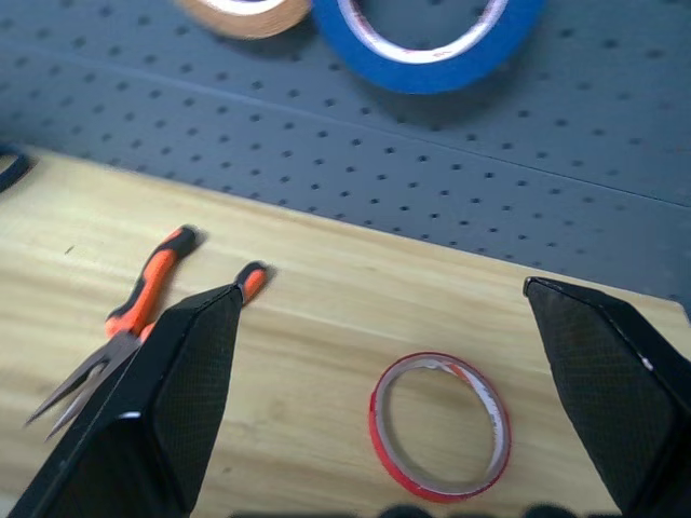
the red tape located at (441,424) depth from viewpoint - 25.2 cm
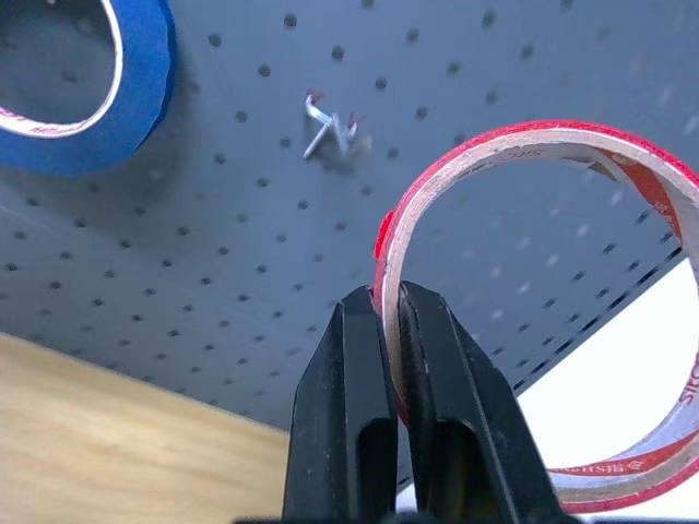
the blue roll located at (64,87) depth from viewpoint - 18.8 cm
